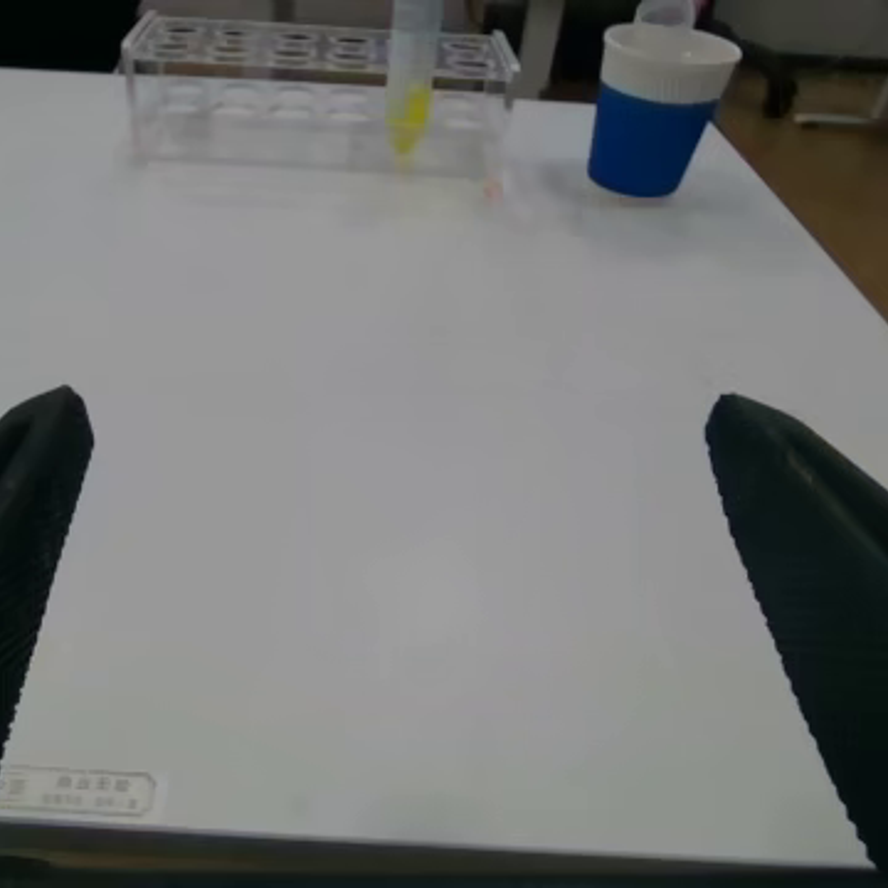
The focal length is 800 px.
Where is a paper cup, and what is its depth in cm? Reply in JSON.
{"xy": [667, 62], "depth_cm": 44.2}
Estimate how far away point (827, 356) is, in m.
0.396
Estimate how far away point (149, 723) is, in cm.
23.9
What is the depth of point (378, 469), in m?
0.323
